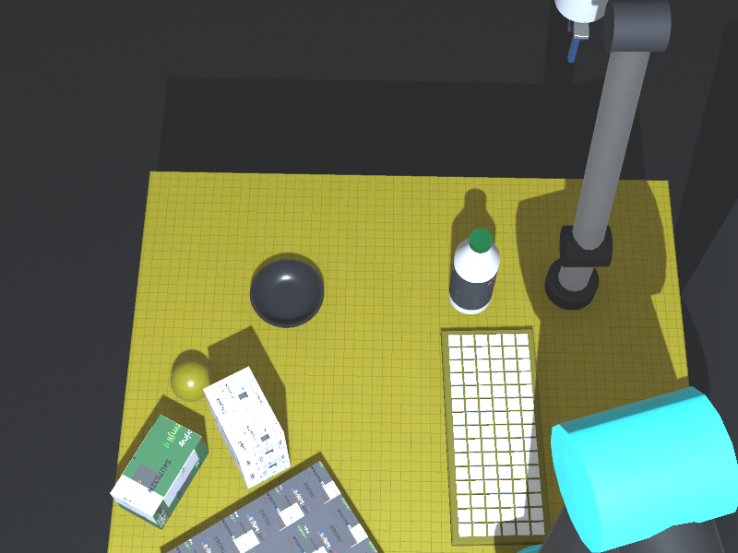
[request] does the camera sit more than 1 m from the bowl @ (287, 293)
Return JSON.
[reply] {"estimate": true}
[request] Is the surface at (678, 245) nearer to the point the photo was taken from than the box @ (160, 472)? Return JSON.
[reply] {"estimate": false}
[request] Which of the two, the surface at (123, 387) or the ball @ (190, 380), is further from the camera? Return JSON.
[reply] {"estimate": "surface at (123, 387)"}
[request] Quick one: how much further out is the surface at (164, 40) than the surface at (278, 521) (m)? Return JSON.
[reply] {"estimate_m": 1.30}
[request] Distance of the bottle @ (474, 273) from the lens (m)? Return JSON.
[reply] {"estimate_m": 1.56}
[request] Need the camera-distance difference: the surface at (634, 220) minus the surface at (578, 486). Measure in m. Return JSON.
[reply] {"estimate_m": 0.79}
